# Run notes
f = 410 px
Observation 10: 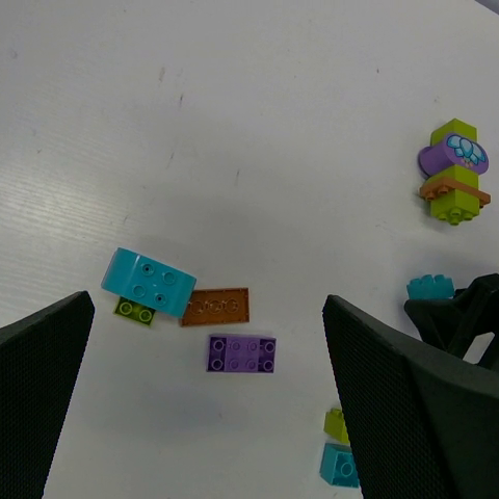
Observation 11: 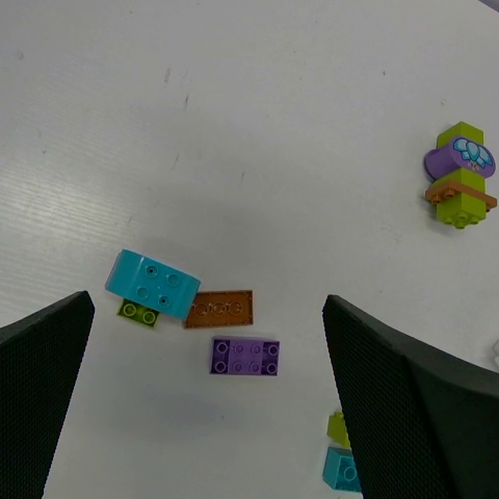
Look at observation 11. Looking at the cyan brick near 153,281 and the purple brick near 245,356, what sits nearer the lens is the cyan brick.
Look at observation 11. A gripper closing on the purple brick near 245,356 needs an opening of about 3.2 centimeters.
